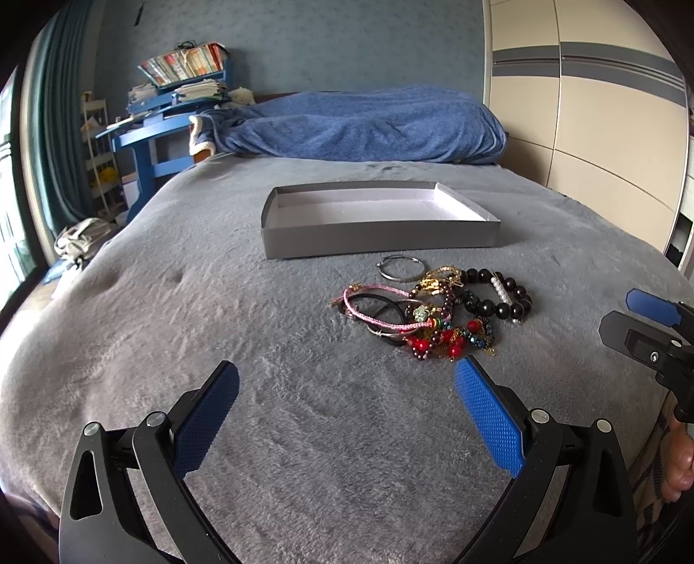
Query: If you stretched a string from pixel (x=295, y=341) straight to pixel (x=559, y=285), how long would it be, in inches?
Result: Close to 11.7 in.
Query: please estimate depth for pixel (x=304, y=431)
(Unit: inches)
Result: It's 4.9 in away.
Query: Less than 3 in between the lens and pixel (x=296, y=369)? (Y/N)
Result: N
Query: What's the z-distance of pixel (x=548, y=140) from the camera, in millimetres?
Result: It's about 1118 mm away.
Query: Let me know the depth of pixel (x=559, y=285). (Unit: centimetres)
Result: It's 24.4 cm away.
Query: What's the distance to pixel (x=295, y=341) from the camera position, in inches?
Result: Close to 7.2 in.
